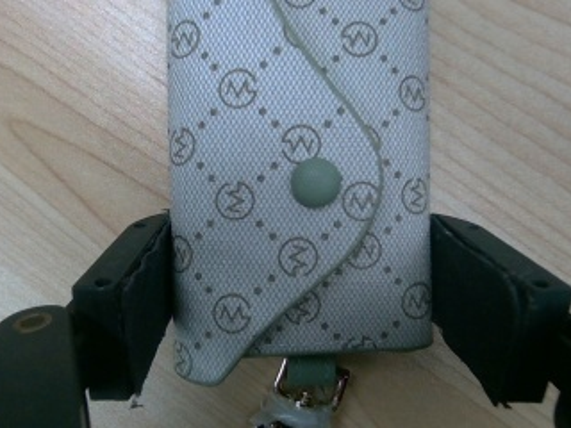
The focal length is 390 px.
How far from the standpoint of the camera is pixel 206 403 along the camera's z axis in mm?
109

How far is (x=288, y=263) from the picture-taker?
76 mm

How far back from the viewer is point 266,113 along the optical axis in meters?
0.073

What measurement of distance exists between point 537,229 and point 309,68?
85mm

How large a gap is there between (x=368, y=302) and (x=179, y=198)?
0.143ft

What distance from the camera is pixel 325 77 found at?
0.073 meters

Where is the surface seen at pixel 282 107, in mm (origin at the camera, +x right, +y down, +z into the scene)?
(-1, -20, 73)

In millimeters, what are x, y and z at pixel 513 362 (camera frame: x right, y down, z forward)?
(38, 25, 67)

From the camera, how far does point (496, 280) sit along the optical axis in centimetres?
6.9

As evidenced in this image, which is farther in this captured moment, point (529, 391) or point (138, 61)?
point (138, 61)

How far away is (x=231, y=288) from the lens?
0.076 metres

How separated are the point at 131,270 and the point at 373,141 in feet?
0.164

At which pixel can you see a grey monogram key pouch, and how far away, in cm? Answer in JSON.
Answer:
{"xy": [300, 179], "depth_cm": 7.3}

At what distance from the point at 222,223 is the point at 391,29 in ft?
0.167

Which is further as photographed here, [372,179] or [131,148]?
[131,148]

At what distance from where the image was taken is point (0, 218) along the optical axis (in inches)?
4.14

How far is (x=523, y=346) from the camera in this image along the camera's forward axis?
0.216 ft
